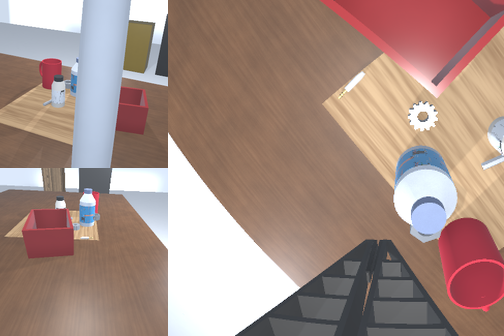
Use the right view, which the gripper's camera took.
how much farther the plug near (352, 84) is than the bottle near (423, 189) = 8.8 centimeters
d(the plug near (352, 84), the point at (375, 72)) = 2.9 centimeters
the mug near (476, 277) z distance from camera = 36.3 centimeters
